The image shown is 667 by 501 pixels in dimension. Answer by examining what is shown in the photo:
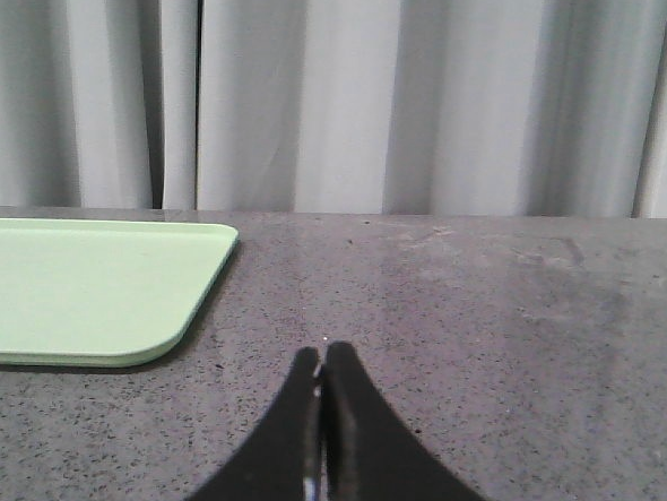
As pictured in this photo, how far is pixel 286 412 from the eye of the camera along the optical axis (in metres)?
0.09

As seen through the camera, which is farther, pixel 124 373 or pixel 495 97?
pixel 495 97

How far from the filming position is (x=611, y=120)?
0.65 m

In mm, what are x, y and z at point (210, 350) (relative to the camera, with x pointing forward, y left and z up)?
(357, 79, -64)

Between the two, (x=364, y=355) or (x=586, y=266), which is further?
(x=586, y=266)

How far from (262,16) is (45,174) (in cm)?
34.1

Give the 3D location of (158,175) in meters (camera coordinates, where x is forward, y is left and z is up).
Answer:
(0.698, 0.221, 0.094)

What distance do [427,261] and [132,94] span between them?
400mm

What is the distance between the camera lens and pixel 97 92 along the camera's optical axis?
64.1cm

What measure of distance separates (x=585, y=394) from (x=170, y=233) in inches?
16.18

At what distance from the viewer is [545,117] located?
656 millimetres

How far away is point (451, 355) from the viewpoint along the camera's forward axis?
1.176 feet

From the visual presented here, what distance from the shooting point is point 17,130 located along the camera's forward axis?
0.67m

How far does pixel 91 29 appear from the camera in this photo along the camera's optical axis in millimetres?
615

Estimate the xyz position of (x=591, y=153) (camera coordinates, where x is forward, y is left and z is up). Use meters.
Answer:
(0.675, -0.309, 0.117)

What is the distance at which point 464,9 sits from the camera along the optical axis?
61.4cm

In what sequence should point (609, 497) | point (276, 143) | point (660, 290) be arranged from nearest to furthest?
point (609, 497)
point (660, 290)
point (276, 143)

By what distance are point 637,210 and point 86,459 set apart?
0.66 meters

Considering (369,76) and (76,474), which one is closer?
(76,474)

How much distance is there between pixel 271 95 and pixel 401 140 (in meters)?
0.17

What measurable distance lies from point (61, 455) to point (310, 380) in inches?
8.66

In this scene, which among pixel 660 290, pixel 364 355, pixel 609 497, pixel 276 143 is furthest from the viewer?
pixel 276 143

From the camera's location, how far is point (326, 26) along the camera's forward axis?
0.62 metres
